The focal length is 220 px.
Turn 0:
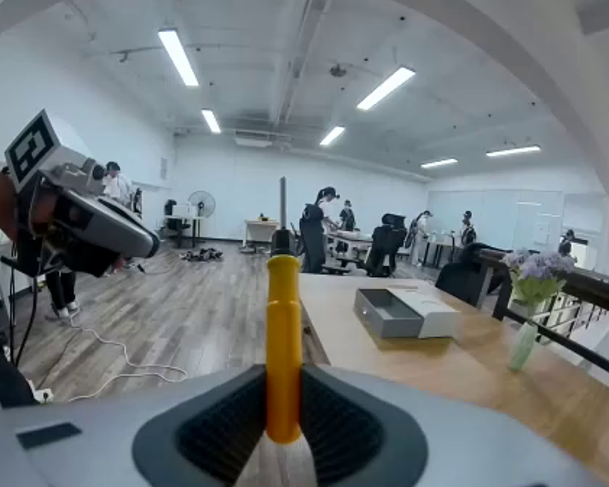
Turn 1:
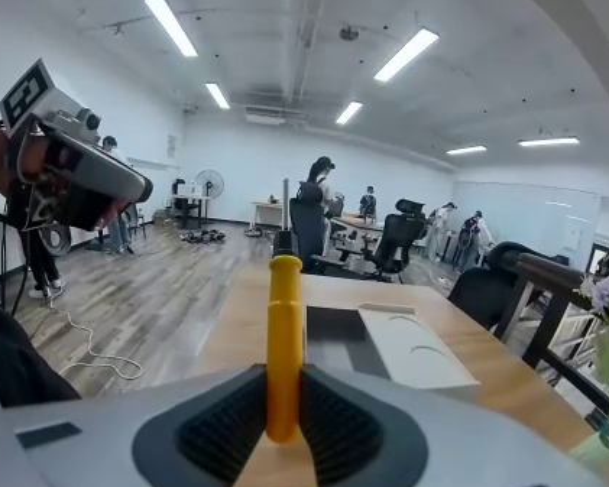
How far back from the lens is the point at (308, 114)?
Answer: 5.0 m.
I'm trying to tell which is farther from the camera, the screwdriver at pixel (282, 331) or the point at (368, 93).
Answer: The point at (368, 93).
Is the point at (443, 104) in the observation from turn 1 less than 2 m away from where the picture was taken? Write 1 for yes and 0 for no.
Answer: 0
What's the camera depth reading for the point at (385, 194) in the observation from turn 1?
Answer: 5.6 m.
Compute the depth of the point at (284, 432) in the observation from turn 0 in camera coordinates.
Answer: 0.1 m.
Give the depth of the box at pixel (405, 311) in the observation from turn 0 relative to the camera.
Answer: 0.7 m.
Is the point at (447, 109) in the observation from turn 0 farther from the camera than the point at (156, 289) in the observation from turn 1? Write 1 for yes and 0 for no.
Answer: 1
